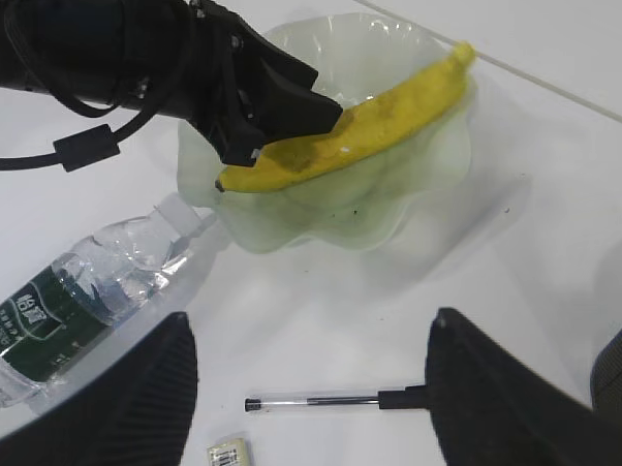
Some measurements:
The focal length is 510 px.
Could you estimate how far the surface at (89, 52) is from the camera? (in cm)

About 23.7 cm.

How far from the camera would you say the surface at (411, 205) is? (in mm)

About 372 mm.

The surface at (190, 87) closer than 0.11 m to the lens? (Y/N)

N.

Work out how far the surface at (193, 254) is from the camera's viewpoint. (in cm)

About 39.6 cm.

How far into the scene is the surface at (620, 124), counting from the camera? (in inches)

About 14.4 in.

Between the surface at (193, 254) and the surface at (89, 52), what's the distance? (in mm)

About 190 mm.

